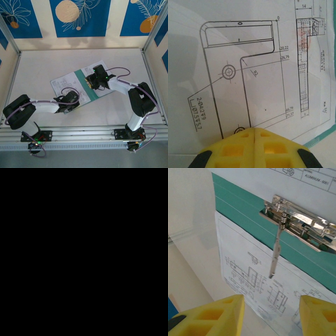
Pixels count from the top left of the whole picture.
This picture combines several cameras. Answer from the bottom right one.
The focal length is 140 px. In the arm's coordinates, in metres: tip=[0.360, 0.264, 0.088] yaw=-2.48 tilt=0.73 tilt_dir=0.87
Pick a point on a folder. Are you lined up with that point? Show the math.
Folder: at (264, 220)
Spot straight below the gripper: (318, 256)
Offset right in the picture ≈ -0.072 m
Offset up in the picture ≈ 0.018 m
Picture right, in the arm's axes = (cos(yaw), sin(yaw)) = (cos(-2.48), sin(-2.48)) = (-0.789, -0.614)
Picture up, in the arm's axes = (-sin(yaw), cos(yaw)) = (0.614, -0.789)
Move = offset right × picture right + offset up × picture up = -0.072 × (-0.789, -0.614) + 0.018 × (0.614, -0.789) = (0.068, 0.030) m
Goal = tip + move = (0.360, 0.264) + (0.068, 0.030) = (0.428, 0.294) m
Length of the move = √(0.068² + 0.030²) = 0.074 m
Lined up (within 0.02 m)? 0.074 ≥ 0.02, so no
